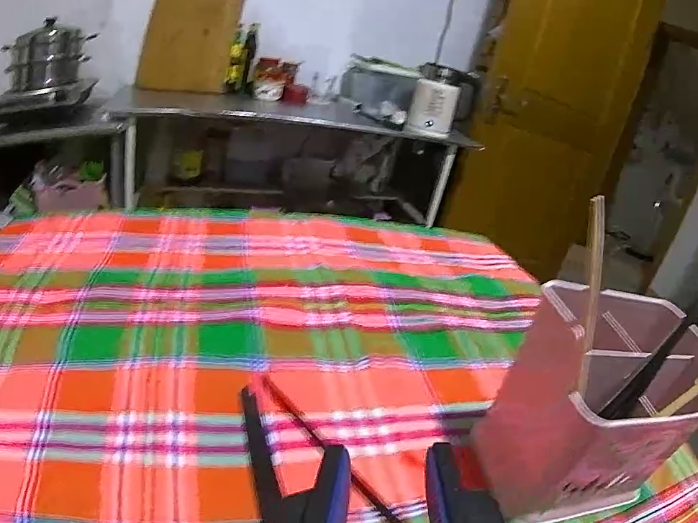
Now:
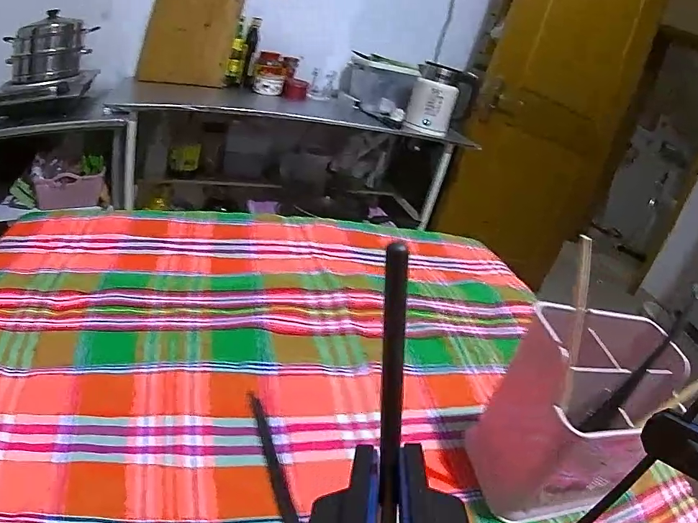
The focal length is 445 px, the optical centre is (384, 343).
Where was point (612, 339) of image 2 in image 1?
[629, 321]
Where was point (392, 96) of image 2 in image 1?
[394, 99]
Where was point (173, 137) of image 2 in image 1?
[173, 144]
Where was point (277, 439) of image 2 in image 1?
[267, 437]
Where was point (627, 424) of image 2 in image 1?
[649, 413]
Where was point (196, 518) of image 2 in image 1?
[176, 519]
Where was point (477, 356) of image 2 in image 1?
[483, 350]
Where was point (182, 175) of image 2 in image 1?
[184, 182]
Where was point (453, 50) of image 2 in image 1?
[454, 52]
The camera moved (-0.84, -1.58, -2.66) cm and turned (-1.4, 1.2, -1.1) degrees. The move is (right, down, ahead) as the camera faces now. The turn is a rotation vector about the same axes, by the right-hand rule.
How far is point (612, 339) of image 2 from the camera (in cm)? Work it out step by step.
Match in image 1: (629, 321)
Lens distortion: too large to triangulate
Depth by eye ~ 33.7 cm
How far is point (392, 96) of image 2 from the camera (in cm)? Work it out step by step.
Match in image 1: (394, 99)
Lens distortion: too large to triangulate
Depth by eye ~ 138.4 cm
